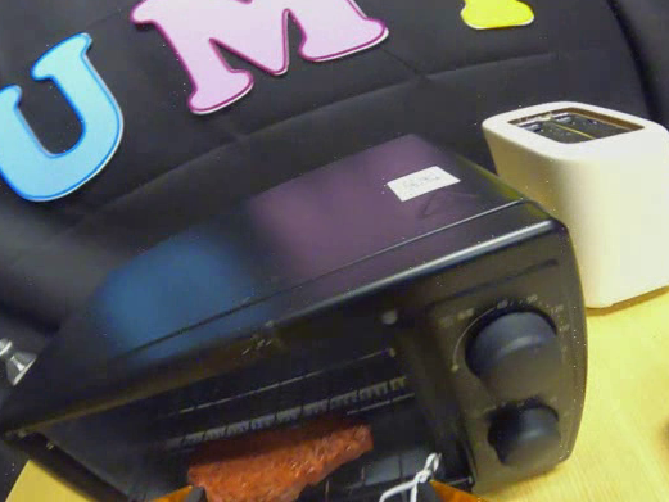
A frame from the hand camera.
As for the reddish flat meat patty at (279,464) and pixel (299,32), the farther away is pixel (299,32).
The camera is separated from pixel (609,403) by 22 centimetres.
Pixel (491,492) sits 20 centimetres from the camera.
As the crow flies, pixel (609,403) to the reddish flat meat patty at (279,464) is 22 centimetres.
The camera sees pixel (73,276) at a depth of 72 centimetres.
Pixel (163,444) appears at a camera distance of 29 centimetres.
